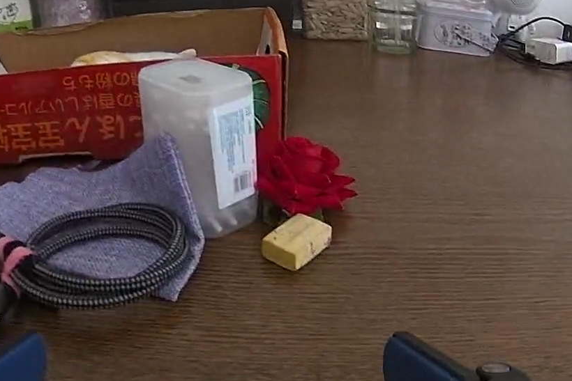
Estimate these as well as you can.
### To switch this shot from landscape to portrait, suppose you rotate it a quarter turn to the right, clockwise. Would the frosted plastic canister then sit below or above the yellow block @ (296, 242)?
Above

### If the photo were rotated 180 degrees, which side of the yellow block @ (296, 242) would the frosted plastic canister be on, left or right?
Right

